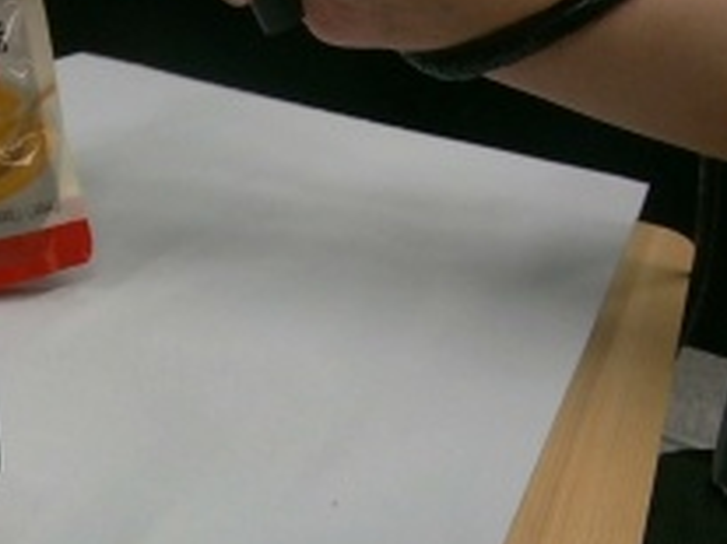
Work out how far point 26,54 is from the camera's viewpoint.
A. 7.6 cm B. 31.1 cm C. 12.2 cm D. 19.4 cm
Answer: B. 31.1 cm
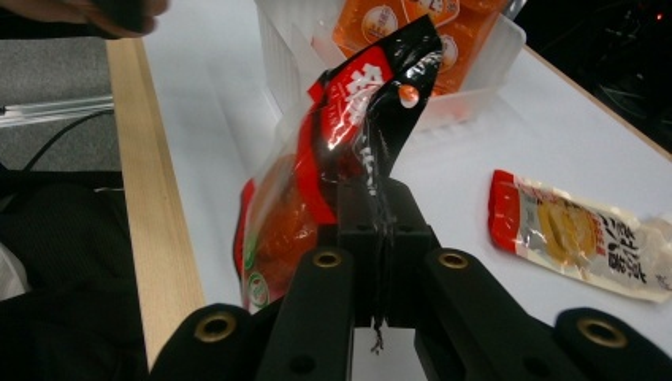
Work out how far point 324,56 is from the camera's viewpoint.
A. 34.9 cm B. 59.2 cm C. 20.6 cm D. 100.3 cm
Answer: A. 34.9 cm
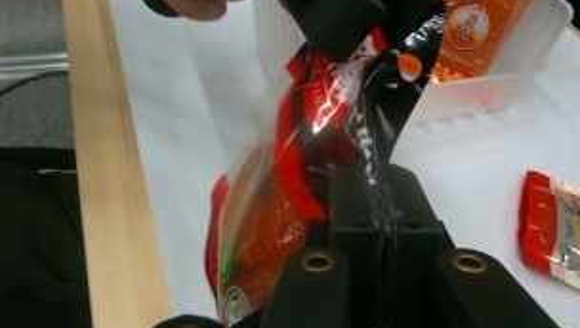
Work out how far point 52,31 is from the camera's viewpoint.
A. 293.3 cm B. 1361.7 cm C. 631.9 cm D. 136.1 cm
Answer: D. 136.1 cm
